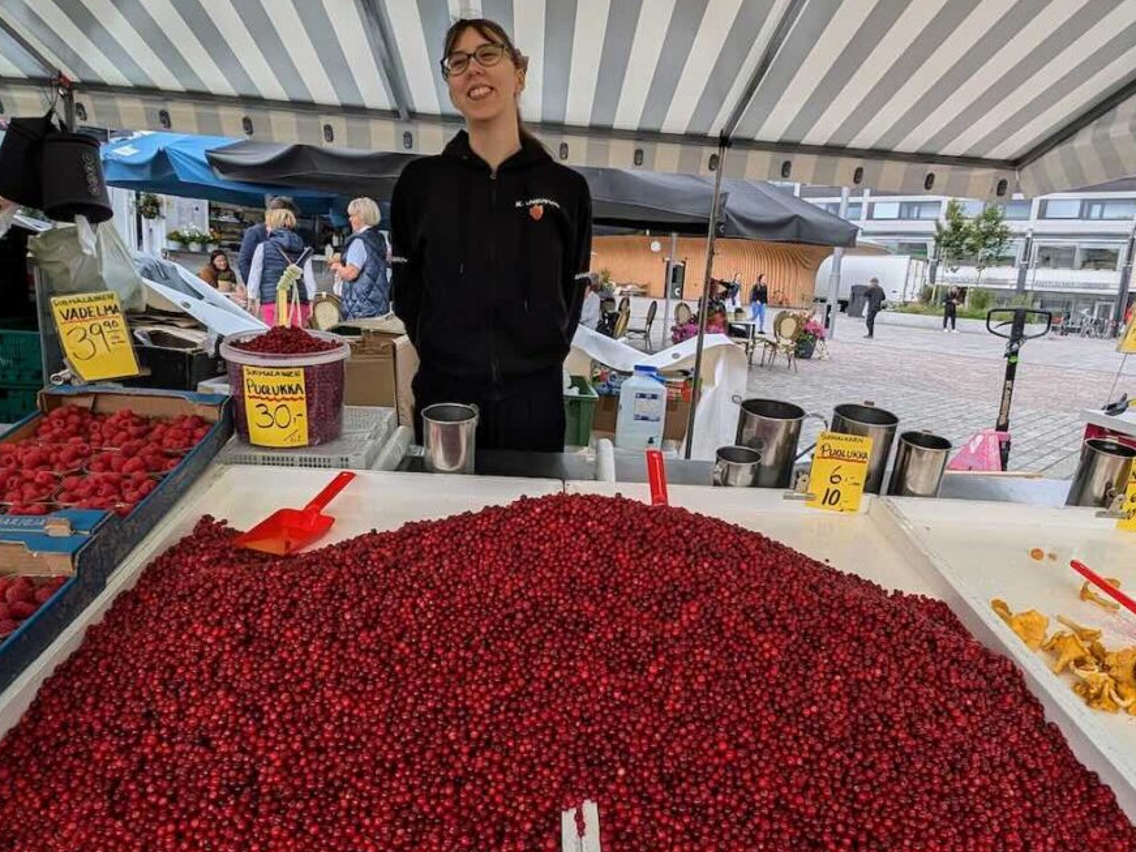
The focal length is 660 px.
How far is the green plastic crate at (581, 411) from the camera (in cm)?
375.8
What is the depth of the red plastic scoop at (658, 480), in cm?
141.0
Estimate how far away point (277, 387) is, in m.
1.519
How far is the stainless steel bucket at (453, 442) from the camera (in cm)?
157.1
